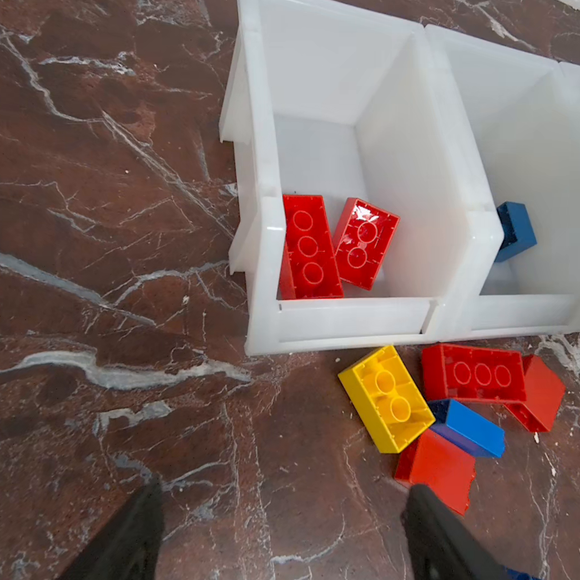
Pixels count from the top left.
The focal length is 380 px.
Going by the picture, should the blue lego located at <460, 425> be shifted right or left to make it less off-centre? left
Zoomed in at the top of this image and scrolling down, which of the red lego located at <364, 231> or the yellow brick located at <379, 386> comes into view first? the red lego
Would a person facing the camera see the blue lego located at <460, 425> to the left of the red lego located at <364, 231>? yes
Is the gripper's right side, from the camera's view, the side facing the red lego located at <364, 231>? yes
